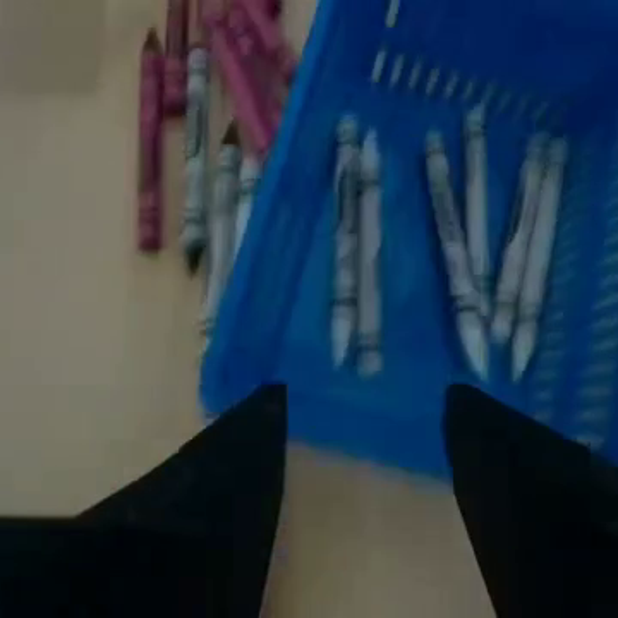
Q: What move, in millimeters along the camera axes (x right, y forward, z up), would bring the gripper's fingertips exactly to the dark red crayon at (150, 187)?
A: (-72, 92, 65)
